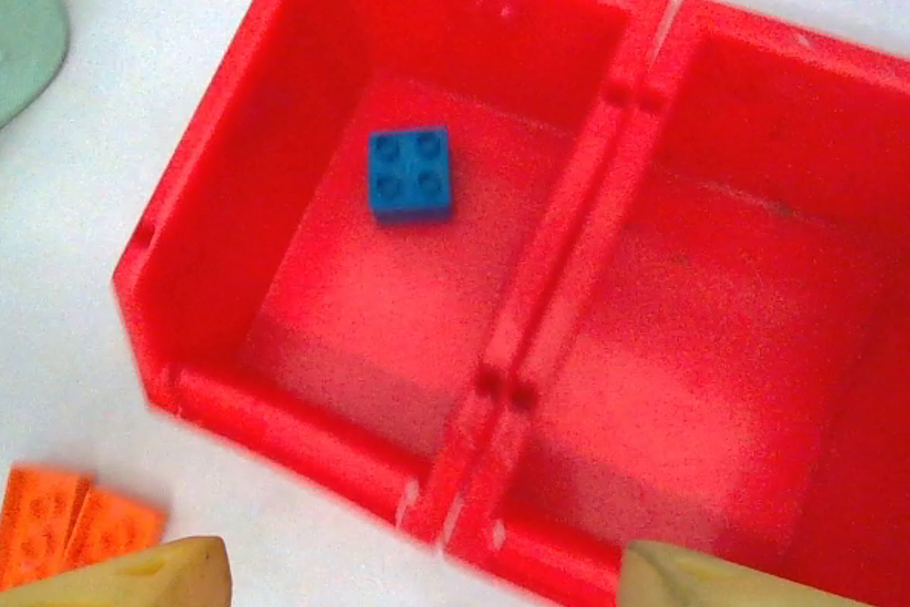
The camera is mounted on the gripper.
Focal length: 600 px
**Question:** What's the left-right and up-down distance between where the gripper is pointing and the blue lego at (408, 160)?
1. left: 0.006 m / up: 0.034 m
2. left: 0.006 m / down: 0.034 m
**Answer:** 1

